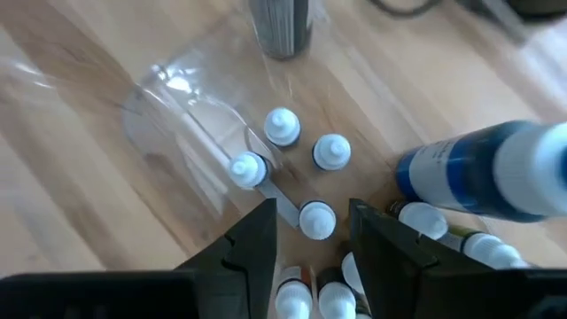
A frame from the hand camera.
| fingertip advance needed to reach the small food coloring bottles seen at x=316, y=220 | 2.3 cm |
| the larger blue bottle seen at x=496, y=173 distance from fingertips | 6.1 cm |
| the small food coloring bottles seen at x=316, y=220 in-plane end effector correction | Right 0.3 cm, down 2.0 cm |
